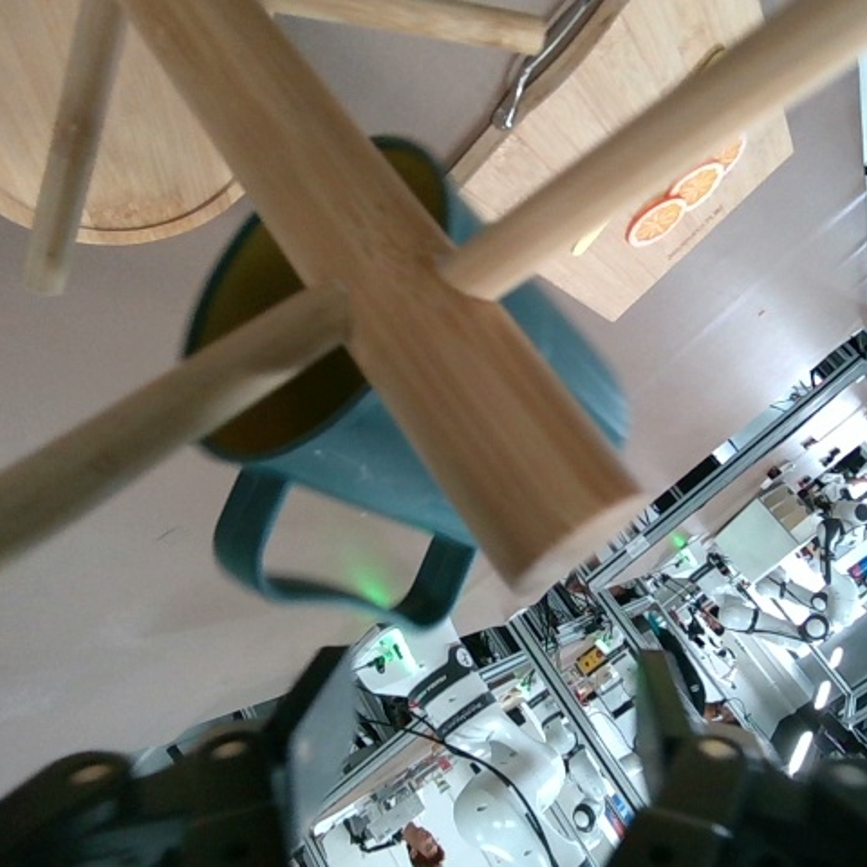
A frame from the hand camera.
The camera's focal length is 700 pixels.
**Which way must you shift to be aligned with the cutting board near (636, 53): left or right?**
Right.

